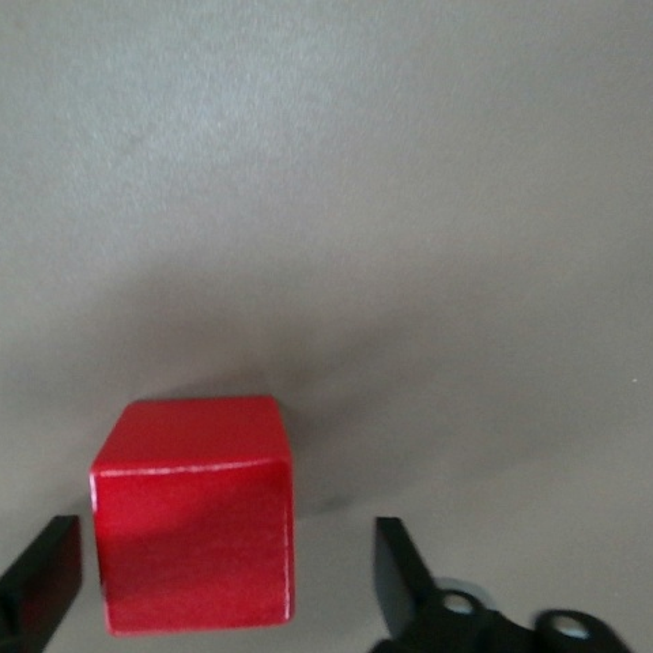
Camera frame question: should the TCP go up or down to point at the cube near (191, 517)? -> up
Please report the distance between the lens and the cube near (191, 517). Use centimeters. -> 12.5
